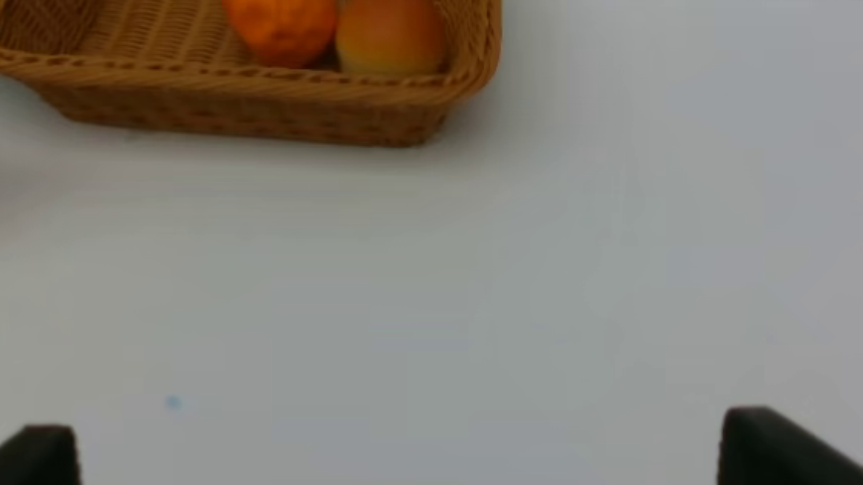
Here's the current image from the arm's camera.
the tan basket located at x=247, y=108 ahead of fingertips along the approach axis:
40.3 centimetres
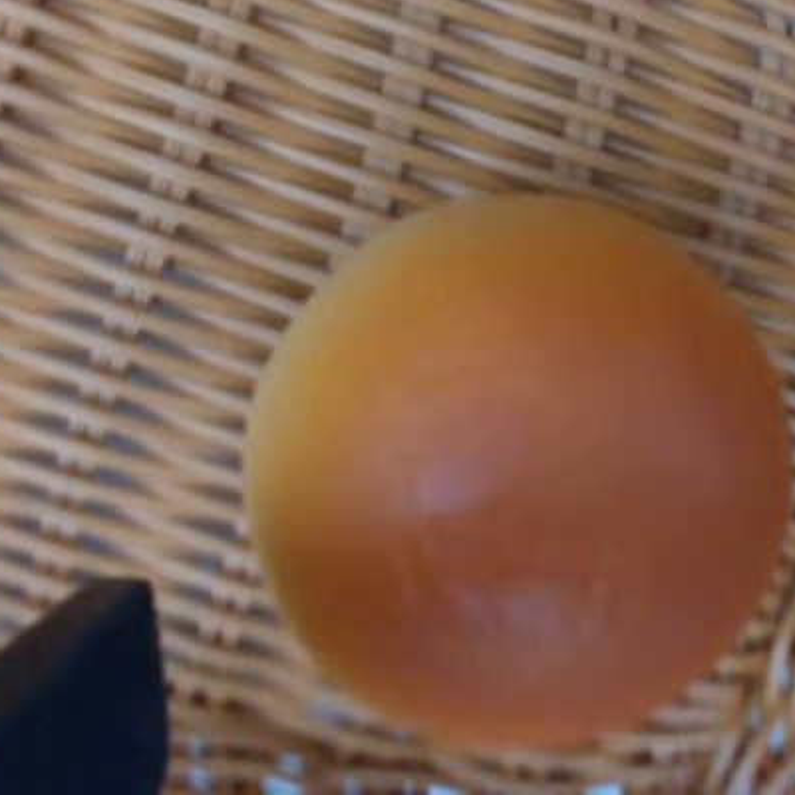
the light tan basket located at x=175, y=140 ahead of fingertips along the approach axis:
6.1 centimetres
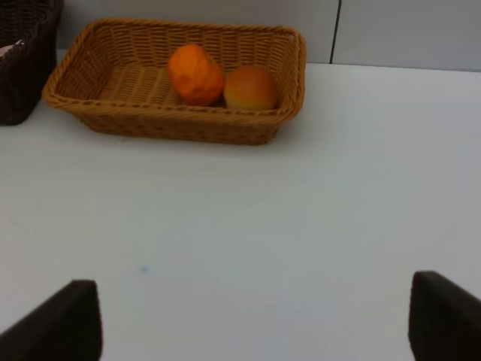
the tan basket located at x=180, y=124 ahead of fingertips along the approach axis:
36.8 centimetres
